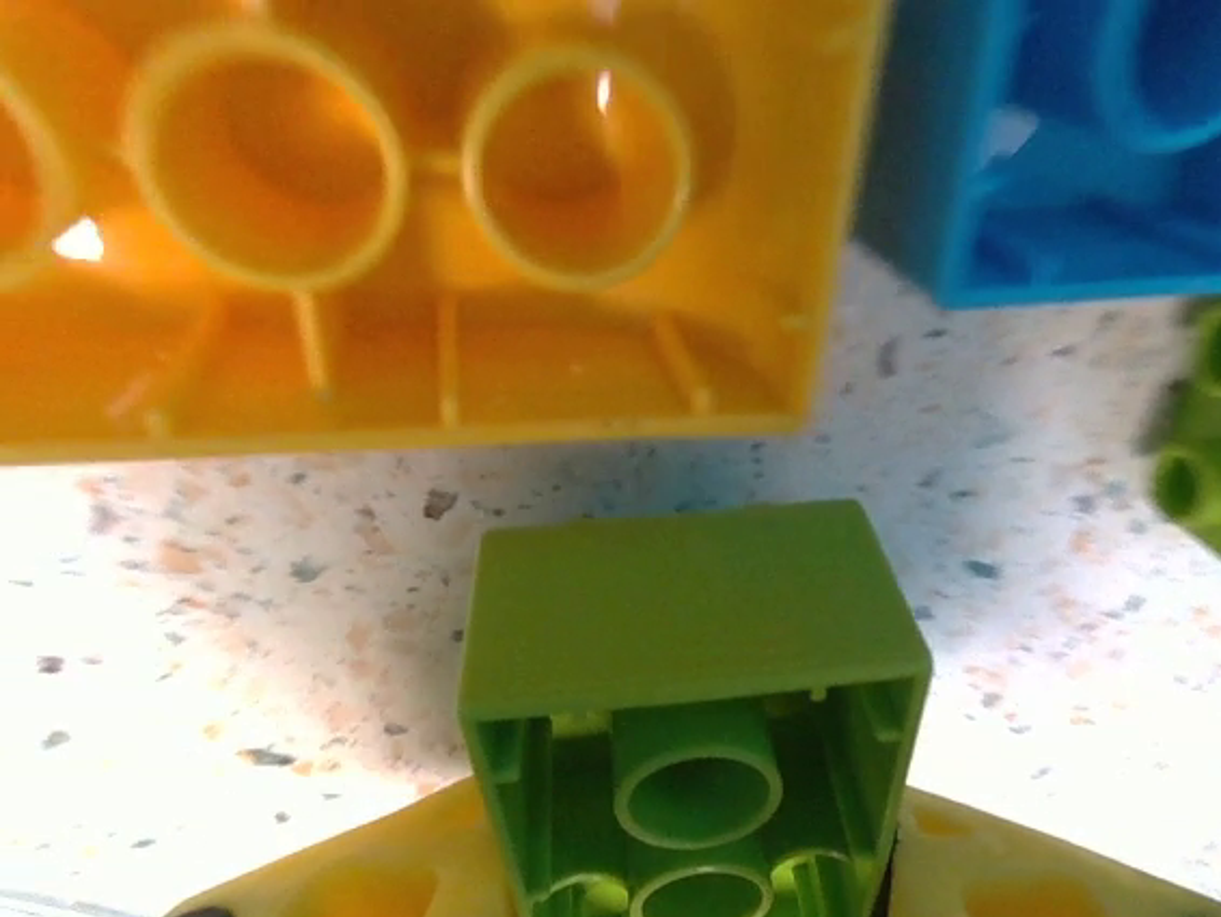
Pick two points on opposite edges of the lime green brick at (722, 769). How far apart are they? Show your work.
True span ≈ 3.2 cm
Opposite edges: (475, 769), (904, 769)
Apparent span = 904 - 475 = 429 px
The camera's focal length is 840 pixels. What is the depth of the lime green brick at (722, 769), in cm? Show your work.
Depth = focal length * true span / apparent span = 840 * 3.2 / 429 = 6.3 cm
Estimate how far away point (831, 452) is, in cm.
8.7
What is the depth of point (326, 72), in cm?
4.2
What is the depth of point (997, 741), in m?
0.124
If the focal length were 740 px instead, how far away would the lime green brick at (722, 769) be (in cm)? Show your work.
Depth = focal length * true span / apparent span = 740 * 3.2 / 429 = 5.5 cm
